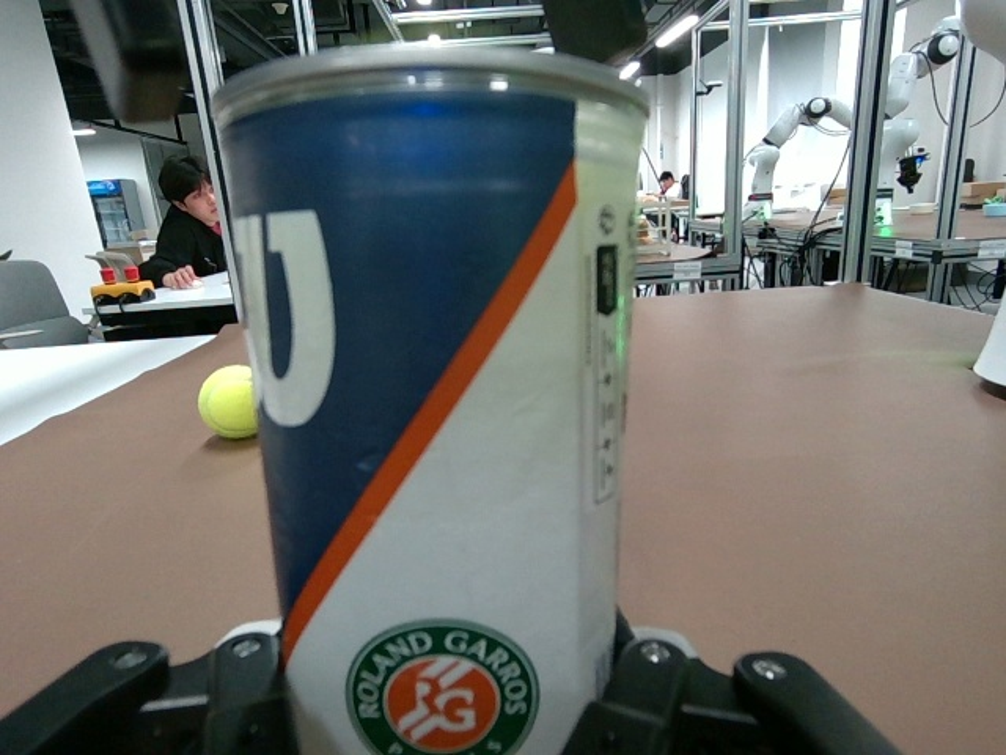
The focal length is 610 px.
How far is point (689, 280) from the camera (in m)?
1.786
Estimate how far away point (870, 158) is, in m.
1.089
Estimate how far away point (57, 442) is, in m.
0.586
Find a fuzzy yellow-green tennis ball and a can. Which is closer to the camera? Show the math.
Fuzzy yellow-green tennis ball: pixel (225, 394), depth ≈ 54.3 cm
Can: pixel (434, 228), depth ≈ 8.0 cm
Comparison: 8.0 < 54.3
Answer: can
